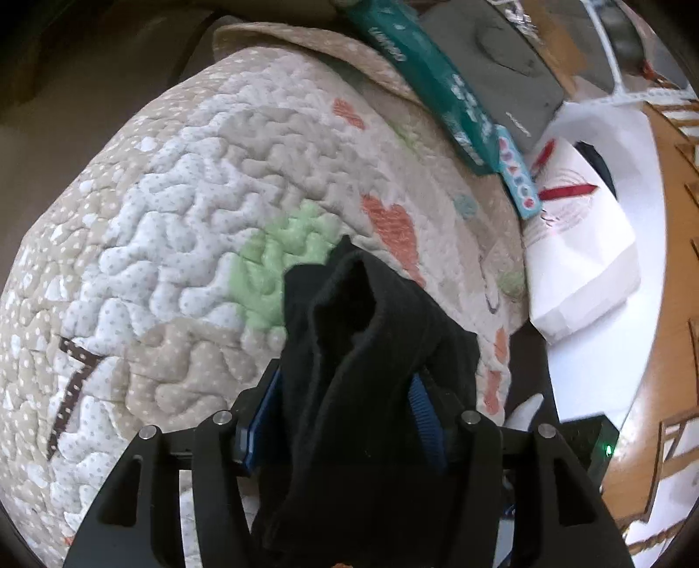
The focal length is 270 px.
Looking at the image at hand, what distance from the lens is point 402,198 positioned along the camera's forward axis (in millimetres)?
255

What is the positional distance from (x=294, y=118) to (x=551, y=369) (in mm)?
809

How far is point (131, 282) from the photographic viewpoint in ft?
0.286

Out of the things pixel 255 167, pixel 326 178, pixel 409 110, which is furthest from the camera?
pixel 409 110

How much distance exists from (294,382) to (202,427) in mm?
40

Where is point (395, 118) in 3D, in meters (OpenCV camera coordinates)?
(0.064, -0.237, 0.302)

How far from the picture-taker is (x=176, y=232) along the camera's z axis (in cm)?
10.4

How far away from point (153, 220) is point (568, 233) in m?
0.655

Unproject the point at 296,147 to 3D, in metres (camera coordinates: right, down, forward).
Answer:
(-0.035, -0.100, 0.162)

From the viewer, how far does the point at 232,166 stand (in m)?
0.129

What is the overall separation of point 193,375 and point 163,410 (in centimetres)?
2.1

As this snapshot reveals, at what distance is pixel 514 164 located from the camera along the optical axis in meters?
0.421

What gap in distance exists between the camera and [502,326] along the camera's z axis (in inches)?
18.43

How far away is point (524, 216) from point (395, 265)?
1.526ft

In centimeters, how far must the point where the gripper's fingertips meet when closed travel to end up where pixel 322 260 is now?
6.7

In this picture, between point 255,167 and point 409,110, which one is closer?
point 255,167

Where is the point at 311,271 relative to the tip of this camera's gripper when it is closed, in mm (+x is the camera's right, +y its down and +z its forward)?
(-18, -47, 7)

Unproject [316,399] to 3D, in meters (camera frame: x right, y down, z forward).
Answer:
(-0.011, 0.037, 0.088)

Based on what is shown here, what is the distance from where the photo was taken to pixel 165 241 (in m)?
0.100

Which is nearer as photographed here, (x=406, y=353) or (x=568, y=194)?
(x=406, y=353)

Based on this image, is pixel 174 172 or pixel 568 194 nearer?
pixel 174 172

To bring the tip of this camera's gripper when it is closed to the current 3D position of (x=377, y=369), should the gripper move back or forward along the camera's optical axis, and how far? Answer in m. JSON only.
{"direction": "back", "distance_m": 0.038}

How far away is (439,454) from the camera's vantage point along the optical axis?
6.8 cm

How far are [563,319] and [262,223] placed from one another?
24.77 inches

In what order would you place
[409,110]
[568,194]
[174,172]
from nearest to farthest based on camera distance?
1. [174,172]
2. [409,110]
3. [568,194]

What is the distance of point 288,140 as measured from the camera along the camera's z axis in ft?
0.520

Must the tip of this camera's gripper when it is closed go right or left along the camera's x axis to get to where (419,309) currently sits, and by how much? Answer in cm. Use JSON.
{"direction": "right", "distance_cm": 3.0}
